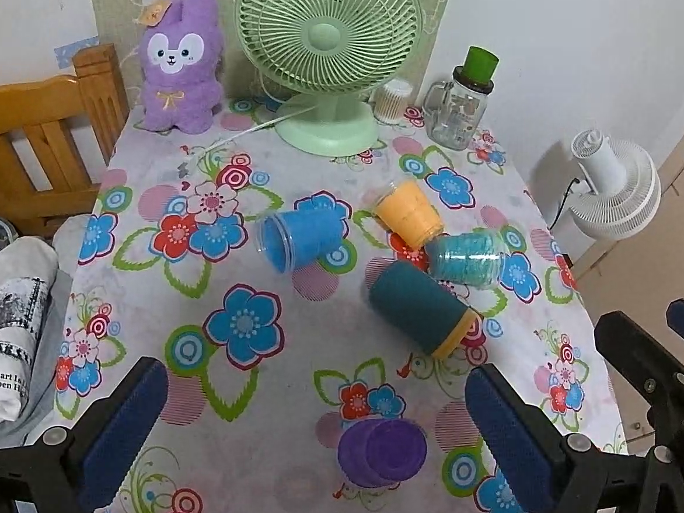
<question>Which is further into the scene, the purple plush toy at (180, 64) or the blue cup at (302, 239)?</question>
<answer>The purple plush toy is further.</answer>
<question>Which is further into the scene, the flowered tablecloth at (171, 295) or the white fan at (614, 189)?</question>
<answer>The white fan is further.</answer>
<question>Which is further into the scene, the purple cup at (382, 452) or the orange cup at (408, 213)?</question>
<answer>The orange cup is further.</answer>
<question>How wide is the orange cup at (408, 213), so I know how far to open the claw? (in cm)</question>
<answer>Approximately 6.1 centimetres.</answer>
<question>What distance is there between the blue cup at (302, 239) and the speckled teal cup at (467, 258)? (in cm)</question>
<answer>That's roughly 19.0 centimetres.</answer>
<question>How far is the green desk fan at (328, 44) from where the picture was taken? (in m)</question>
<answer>Around 0.342 metres.</answer>
